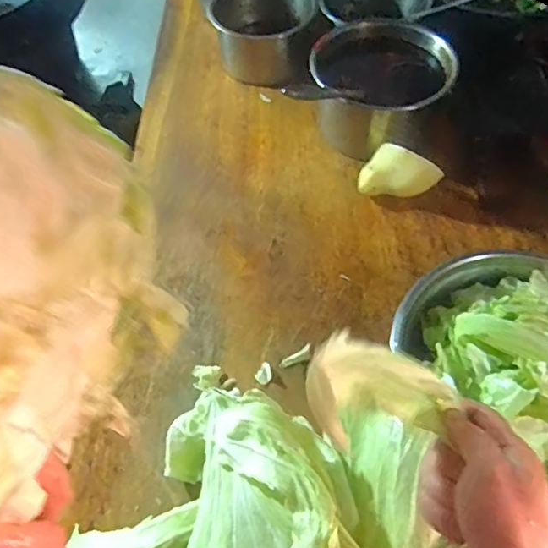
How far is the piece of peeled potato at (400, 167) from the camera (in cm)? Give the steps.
Endpoints: (358, 172), (444, 175)
Physical size ≈ 10.2 cm
Apparent size = √((444 − 358)² + (175 − 172)²) = 86 px
Focal length ≈ 540 px
Distance from the camera = focal length × physical size ÷ apparent size = 540 × 10.2 ÷ 86 = 64.0 cm
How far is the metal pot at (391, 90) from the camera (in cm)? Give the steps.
Endpoints: (310, 73), (459, 73)
Physical size ≈ 19.2 cm
Apparent size = 459 − 310 = 149 px
Distance from the camera = focal length × physical size ÷ apparent size = 540 × 19.2 ÷ 149 = 69.6 cm
